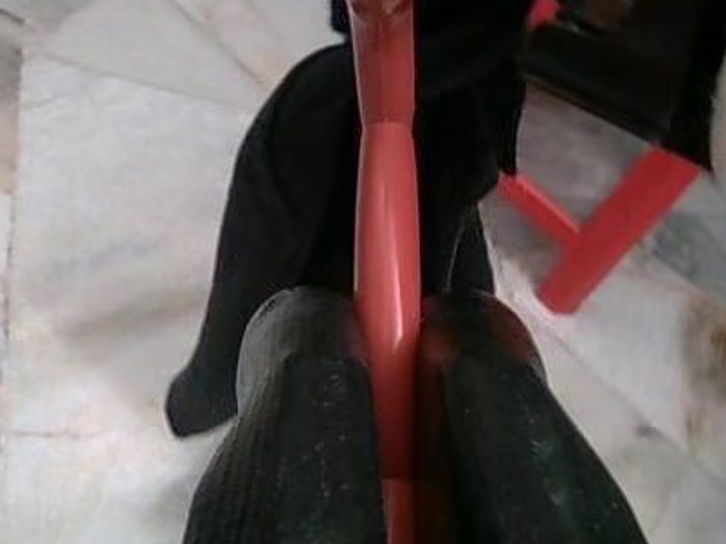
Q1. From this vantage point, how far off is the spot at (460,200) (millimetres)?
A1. about 155 mm

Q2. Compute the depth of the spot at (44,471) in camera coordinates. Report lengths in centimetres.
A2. about 71.2 cm

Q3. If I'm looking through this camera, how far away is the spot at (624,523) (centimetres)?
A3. about 6.2 cm

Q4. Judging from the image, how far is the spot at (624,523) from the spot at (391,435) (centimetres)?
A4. about 3.1 cm

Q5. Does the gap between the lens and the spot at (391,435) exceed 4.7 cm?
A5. yes

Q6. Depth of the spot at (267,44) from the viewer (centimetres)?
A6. about 103.1 cm

